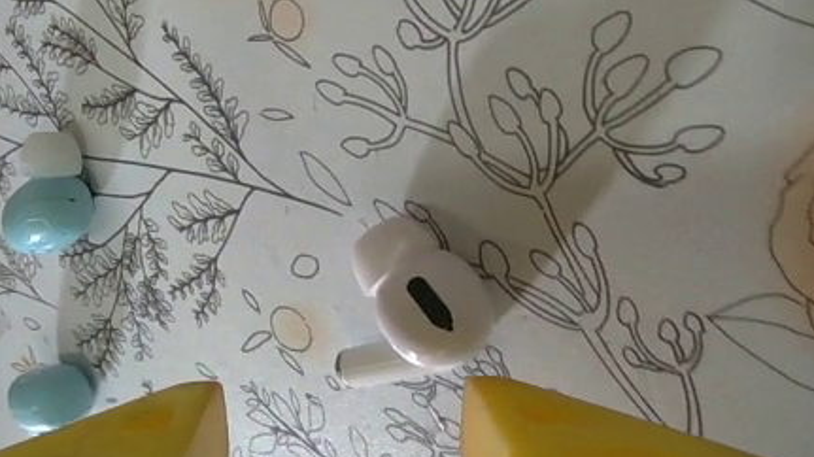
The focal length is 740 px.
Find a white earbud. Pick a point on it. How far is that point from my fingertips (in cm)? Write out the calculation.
Where the fingertips would meet: pixel (345, 414), depth ≈ 9.3 cm
White earbud: pixel (418, 304), depth ≈ 9.9 cm
Ahead = object depth - fingertip depth = 9.9 - 9.3 = 0.6 cm
Right of the fingertips ≈ 1.0 cm
Down from the fingertips ≈ -1.3 cm
Straight-line distance = √(ahead² + right² + down²) = √(0.6² + 1.0² + (-1.3)²) = 1.7 cm
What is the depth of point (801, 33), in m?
0.076
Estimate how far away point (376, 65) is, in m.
0.107
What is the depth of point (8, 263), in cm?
18.3
